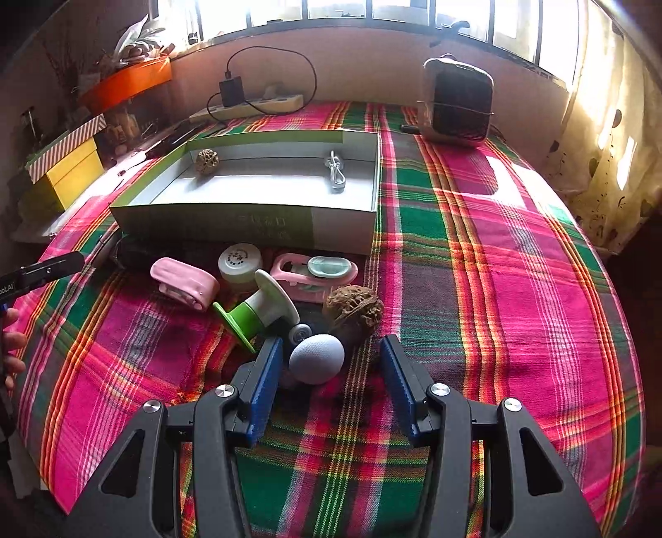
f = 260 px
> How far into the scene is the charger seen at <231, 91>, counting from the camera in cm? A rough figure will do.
41cm
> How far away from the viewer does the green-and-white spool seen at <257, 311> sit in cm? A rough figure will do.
12cm
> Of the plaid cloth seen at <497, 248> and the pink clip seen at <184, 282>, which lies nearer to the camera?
the pink clip
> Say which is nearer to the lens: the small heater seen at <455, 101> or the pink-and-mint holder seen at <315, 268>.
the pink-and-mint holder
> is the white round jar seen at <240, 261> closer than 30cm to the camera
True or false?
true
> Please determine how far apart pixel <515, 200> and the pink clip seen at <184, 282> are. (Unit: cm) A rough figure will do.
32cm
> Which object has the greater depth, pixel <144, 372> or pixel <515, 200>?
pixel <515, 200>
